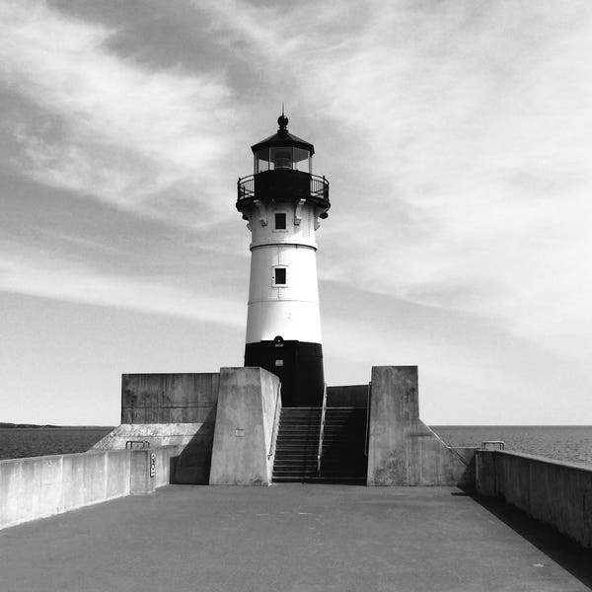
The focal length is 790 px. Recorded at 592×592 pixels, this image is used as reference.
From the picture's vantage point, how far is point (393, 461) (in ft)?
69.7

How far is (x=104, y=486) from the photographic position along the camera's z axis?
54.6ft

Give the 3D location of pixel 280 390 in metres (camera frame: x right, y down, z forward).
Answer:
(-0.51, 3.17, 26.61)

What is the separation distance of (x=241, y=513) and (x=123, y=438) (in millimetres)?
10222

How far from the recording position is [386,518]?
1405 centimetres

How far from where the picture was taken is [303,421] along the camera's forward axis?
24766 mm

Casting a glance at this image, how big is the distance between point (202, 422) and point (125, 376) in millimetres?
3094

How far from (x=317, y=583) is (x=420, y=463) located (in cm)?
1323

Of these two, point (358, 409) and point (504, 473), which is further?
point (358, 409)

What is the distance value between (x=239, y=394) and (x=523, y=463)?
8.61 meters

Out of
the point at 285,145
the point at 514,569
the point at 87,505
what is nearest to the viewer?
the point at 514,569

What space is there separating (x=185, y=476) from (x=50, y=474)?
8306mm

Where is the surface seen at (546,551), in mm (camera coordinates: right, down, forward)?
(3302, 3367, 10453)

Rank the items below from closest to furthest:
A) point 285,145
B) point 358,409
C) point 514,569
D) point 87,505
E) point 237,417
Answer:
1. point 514,569
2. point 87,505
3. point 237,417
4. point 358,409
5. point 285,145

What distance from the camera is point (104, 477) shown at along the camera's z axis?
54.7ft

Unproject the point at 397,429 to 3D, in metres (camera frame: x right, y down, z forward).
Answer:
(2.75, 3.63, 21.52)

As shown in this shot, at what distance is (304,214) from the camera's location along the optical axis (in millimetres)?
29203

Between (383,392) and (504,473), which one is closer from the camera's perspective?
(504,473)

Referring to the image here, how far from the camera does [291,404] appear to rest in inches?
1094

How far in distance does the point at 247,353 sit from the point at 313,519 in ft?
50.2

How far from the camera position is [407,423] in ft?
70.7

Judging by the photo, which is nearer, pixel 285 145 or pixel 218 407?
pixel 218 407

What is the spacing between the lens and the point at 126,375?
24.9m
